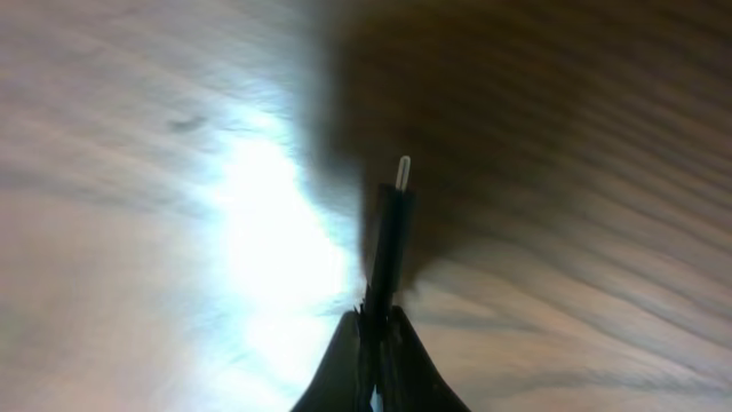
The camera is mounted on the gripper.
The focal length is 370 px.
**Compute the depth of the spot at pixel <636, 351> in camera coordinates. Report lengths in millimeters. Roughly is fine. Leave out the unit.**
117

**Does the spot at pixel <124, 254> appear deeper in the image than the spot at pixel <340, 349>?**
Yep

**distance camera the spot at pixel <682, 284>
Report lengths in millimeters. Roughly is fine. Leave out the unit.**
104

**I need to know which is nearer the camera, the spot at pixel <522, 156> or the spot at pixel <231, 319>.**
spot at pixel <522, 156>

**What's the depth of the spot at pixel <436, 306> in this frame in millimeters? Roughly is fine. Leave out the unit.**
111

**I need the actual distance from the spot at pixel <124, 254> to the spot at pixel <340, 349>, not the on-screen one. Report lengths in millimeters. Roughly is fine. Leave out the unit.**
74

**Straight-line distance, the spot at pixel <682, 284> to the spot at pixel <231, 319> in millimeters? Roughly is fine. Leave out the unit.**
134

